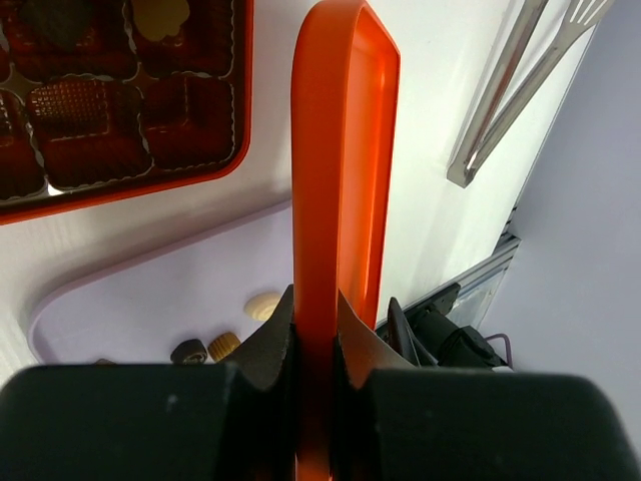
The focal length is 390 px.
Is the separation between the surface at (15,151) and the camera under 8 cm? nope
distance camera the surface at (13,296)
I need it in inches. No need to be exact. Approximately 9 in.
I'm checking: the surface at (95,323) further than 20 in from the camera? nope
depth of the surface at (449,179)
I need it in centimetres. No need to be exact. The surface at (449,179) sits about 47 cm away.
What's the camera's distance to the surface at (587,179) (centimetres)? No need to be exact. The camera is 67 cm from the surface at (587,179).
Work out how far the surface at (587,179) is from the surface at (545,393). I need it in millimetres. Around 778 mm, point to point.
